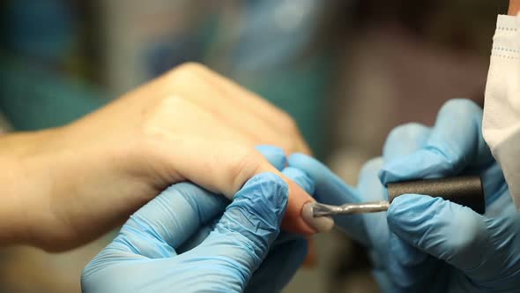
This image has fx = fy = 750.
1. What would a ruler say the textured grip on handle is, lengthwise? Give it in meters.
0.034 m
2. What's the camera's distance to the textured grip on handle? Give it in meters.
0.266 m
